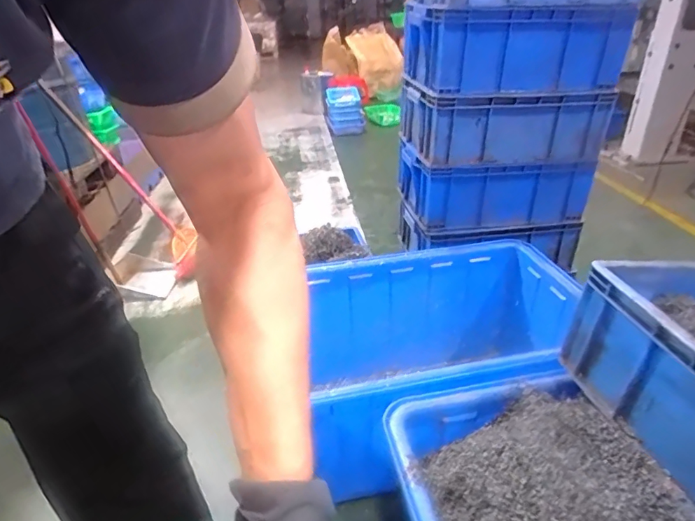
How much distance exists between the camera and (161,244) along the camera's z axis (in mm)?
2063

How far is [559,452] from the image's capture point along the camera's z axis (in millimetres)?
596

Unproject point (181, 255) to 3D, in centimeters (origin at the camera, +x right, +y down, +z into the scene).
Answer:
(-63.2, -1.7, 184.5)

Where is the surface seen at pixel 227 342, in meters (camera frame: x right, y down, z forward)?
(-0.087, 0.060, 0.350)

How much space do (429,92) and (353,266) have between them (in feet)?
1.506

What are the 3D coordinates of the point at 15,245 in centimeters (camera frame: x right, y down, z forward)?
(-33.8, -1.4, 49.5)

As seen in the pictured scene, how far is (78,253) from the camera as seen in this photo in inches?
21.00

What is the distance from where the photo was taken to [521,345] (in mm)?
1183

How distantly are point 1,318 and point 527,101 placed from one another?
1.137 meters

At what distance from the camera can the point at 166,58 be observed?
254 millimetres

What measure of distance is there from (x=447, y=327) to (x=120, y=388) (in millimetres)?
835

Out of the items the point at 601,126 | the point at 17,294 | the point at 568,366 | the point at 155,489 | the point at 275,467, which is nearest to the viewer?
the point at 275,467

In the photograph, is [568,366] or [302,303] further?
[568,366]

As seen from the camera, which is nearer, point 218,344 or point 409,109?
point 218,344

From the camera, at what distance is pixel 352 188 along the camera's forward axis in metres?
2.668

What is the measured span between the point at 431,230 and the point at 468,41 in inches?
18.13

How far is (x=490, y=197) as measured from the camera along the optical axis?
4.221ft

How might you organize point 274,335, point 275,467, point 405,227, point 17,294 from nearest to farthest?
point 275,467 < point 274,335 < point 17,294 < point 405,227

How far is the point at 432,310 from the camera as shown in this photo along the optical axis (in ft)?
4.042

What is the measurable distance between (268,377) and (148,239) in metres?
1.979

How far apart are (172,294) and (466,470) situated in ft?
4.333

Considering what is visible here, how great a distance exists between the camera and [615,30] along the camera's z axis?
1061 mm
